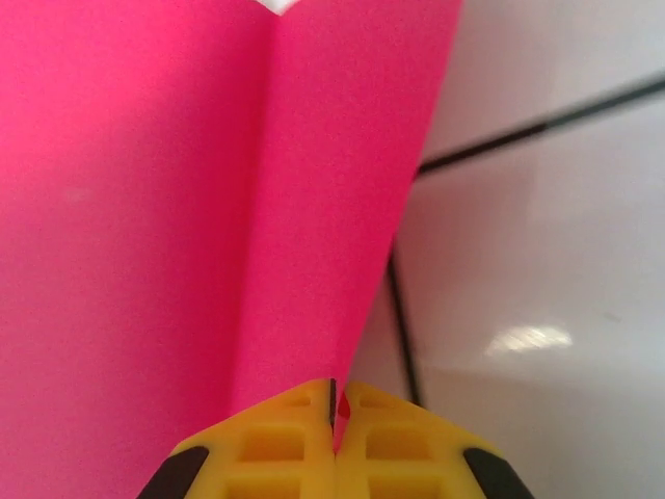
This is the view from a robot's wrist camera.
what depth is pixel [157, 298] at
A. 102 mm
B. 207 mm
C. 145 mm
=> C.
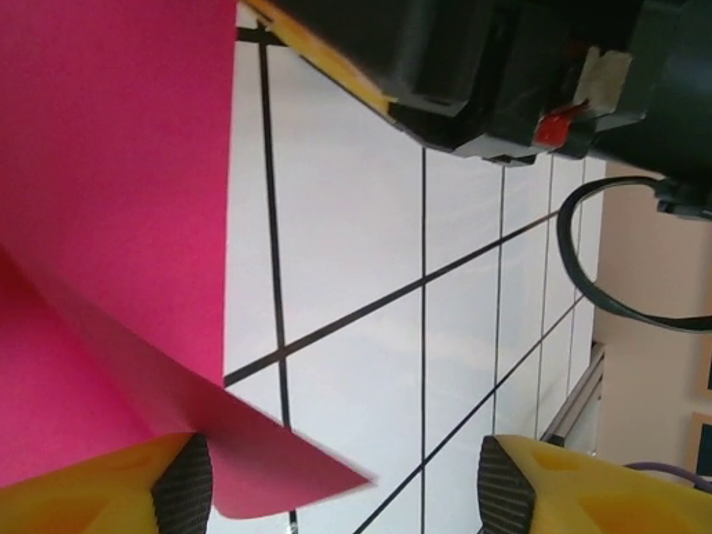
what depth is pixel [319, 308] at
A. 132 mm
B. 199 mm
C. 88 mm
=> B.
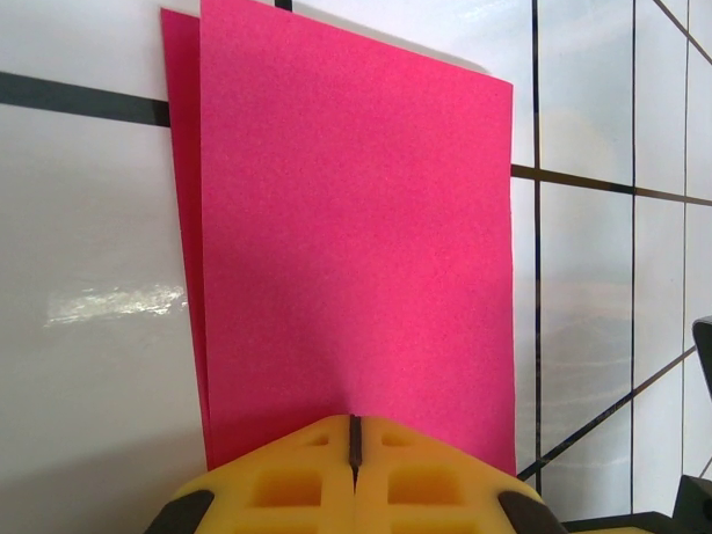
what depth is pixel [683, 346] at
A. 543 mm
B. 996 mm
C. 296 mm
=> C.
